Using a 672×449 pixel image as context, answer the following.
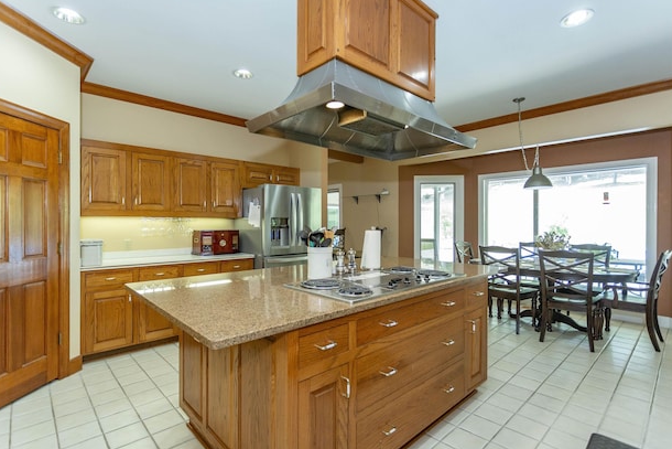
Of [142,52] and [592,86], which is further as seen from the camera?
[592,86]

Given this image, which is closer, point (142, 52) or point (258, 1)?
point (258, 1)

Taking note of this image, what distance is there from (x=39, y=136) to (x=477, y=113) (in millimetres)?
4555

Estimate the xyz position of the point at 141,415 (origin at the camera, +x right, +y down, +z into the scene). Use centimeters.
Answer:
(-132, 129, 224)

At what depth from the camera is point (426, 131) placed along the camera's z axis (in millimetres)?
2018

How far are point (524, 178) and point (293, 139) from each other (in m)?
4.38

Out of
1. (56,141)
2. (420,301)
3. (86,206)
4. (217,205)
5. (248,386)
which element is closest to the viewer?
(248,386)

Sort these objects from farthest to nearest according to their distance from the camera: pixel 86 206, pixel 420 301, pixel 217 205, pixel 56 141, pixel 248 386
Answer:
pixel 217 205
pixel 86 206
pixel 56 141
pixel 420 301
pixel 248 386

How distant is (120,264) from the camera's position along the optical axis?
323 centimetres

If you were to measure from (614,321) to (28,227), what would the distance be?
6.40 meters

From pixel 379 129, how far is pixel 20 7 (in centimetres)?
254

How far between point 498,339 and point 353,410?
278 centimetres

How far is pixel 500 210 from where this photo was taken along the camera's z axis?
5472 mm

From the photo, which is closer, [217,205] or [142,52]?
[142,52]

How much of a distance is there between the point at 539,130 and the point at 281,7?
11.5 feet

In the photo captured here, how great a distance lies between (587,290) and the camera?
10.7 ft

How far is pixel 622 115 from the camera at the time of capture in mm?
3547

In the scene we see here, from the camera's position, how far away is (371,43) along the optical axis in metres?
1.81

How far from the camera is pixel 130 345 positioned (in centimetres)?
335

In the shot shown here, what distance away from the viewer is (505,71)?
10.2 feet

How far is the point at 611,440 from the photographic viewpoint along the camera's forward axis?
1.31 m

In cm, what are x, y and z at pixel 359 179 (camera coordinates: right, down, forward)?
(49, -93, 676)

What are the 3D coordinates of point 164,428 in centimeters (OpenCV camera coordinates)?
(-109, 129, 210)
